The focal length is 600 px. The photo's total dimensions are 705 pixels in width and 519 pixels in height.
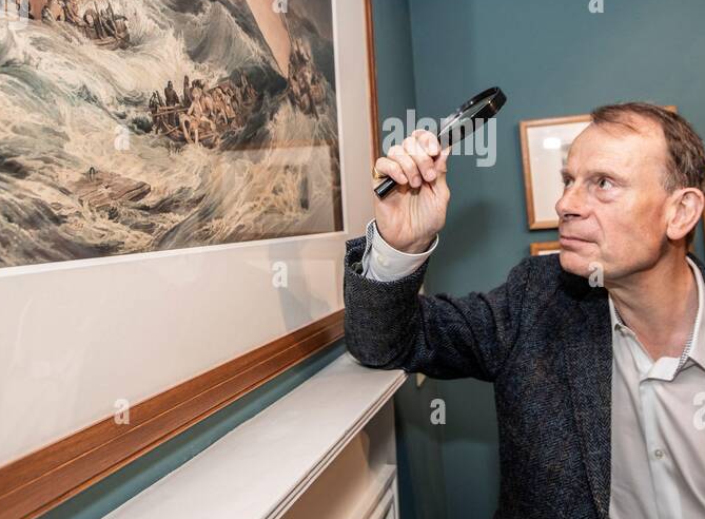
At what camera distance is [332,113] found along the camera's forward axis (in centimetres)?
150

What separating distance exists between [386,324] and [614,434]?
57 centimetres

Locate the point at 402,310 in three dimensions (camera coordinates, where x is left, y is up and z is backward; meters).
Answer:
(-0.11, -0.10, -1.26)

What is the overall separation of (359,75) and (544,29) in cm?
106

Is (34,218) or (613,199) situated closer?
(34,218)

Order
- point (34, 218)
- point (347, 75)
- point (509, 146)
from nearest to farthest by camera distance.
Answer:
point (34, 218), point (347, 75), point (509, 146)

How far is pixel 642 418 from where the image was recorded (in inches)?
50.6

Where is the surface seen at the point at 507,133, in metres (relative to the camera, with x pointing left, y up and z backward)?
(-0.65, 0.52, -2.39)

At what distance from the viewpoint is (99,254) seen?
741 mm

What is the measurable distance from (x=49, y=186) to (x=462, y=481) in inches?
87.3

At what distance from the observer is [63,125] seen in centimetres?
68

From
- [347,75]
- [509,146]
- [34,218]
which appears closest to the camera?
[34,218]

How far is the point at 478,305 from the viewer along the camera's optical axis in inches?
57.3

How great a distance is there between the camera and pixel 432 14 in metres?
2.46

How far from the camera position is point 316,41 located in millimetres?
1412

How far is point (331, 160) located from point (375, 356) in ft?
1.58

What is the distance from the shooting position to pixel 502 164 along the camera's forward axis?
2.41m

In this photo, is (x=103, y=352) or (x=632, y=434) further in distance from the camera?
(x=632, y=434)

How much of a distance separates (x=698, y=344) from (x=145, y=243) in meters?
1.10

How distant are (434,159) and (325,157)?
1.11ft

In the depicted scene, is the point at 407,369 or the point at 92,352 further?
the point at 407,369

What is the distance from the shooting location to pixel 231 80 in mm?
1018

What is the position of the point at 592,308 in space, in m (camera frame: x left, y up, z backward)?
(-0.56, -0.11, -1.36)
